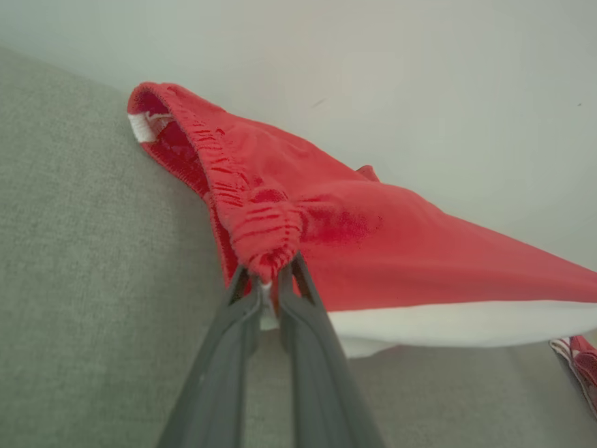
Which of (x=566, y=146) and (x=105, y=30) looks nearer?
(x=105, y=30)

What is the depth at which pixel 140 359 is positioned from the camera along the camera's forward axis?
115mm

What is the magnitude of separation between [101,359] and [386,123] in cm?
48.0

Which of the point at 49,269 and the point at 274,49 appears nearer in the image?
the point at 49,269

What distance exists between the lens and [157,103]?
0.629ft

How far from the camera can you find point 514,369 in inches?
11.02

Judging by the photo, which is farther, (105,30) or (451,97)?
(451,97)

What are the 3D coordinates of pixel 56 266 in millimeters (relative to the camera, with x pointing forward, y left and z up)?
(120, 96, -17)

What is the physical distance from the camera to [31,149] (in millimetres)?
150

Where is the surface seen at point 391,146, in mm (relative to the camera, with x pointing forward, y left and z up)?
(535, -143, 119)

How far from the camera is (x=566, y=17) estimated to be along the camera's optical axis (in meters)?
0.445

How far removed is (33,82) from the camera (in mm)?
187

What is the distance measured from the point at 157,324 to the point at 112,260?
0.036m

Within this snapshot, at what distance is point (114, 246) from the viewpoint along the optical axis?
141mm

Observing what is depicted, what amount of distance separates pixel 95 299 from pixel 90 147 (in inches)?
3.82

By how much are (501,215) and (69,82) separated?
781mm

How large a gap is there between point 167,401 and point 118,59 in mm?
382

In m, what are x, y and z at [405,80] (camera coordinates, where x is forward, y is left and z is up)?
(0.459, -0.140, 0.190)

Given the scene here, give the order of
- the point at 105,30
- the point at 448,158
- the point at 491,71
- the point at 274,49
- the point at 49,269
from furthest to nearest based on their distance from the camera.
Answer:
the point at 448,158
the point at 491,71
the point at 274,49
the point at 105,30
the point at 49,269

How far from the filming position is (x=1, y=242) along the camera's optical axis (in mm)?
113

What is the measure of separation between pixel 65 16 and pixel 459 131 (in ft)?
1.770

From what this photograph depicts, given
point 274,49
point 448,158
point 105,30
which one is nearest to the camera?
point 105,30

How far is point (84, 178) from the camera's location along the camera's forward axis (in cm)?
15.7
